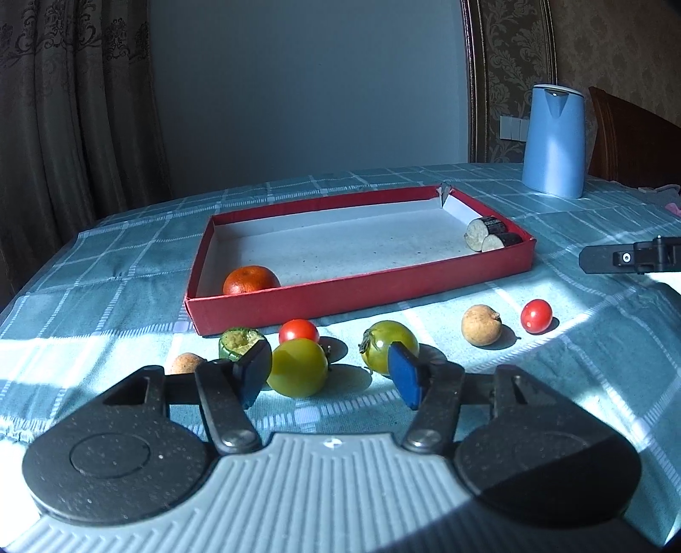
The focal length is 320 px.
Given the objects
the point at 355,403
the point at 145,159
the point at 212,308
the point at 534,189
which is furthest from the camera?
the point at 145,159

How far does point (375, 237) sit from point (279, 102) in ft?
3.220

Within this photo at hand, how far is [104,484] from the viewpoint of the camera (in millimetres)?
37

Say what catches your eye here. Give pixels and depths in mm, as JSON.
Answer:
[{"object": "shallow red cardboard tray", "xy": [362, 292], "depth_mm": 236}, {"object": "round yellow-green tomato", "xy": [298, 367], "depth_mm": 159}]

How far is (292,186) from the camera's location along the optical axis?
61.5 centimetres

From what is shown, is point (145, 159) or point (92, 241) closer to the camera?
point (92, 241)

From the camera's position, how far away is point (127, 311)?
0.258 m

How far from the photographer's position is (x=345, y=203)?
40.4cm

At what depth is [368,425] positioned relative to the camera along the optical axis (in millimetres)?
149

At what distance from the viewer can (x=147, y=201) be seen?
1080 millimetres

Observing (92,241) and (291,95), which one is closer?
(92,241)

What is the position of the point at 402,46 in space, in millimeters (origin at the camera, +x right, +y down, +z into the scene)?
(262, -843, 957)

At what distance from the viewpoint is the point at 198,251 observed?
0.927 ft

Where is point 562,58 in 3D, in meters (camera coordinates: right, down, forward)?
(0.942, -0.870, 0.818)

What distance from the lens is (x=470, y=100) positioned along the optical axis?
941 millimetres

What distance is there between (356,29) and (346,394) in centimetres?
124.6

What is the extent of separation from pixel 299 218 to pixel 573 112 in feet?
1.907

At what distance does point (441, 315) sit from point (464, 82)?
1.091 metres
